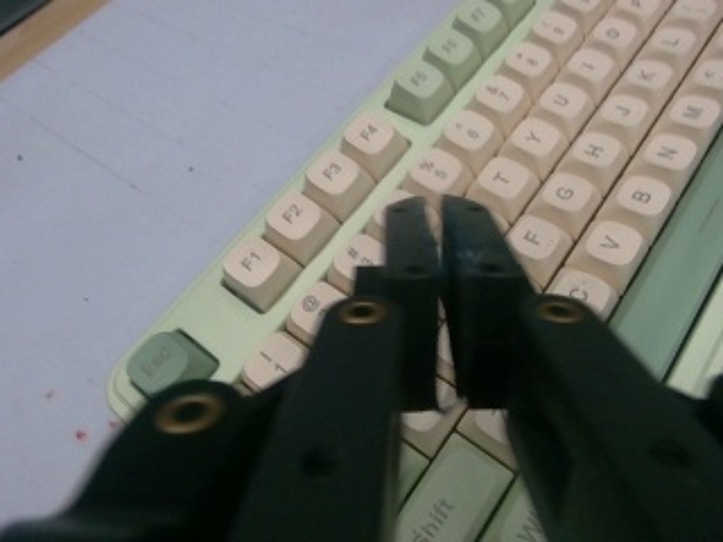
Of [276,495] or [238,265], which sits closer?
[276,495]

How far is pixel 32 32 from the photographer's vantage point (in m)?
0.354

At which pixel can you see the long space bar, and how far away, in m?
(706,204), 0.130 m

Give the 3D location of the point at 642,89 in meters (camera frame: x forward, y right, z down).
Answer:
(0.153, 0.093, -0.060)

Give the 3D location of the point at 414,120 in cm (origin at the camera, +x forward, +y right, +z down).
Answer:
(17.2, 1.9, -5.3)

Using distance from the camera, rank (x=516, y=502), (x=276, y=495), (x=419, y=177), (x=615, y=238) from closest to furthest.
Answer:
(x=276, y=495) < (x=516, y=502) < (x=615, y=238) < (x=419, y=177)

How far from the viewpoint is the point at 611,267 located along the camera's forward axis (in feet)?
0.417

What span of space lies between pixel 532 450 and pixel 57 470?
0.556 ft

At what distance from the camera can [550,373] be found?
61 mm

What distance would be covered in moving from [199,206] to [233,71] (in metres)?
0.089

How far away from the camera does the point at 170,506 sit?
0.051 metres

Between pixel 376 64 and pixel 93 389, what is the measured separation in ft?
0.608

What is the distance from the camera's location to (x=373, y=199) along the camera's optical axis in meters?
0.159

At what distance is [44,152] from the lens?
26.8 cm

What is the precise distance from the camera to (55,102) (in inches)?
11.37

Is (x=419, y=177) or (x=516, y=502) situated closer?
(x=516, y=502)

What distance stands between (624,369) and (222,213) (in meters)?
0.184

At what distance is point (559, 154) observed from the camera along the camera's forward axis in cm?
15.3
